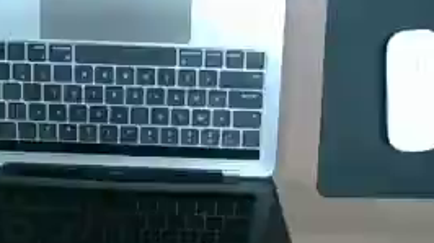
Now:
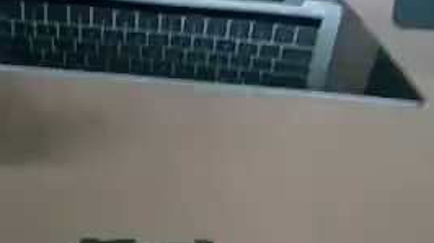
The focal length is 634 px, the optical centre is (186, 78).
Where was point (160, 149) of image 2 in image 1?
out of view
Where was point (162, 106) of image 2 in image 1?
out of view
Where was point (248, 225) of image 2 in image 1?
out of view
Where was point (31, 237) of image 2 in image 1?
out of view
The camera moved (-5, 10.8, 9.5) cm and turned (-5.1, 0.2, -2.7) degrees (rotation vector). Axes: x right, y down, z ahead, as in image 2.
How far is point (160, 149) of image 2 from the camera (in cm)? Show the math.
Match in image 1: out of view, so can't triangulate
Depth: about 54.9 cm
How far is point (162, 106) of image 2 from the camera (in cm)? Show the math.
Match in image 1: out of view, so can't triangulate
Depth: about 53.8 cm
